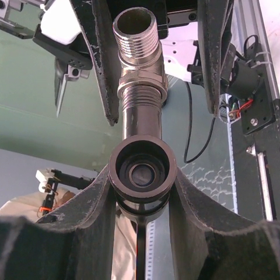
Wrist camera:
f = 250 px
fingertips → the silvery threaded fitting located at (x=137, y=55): 0.065 m
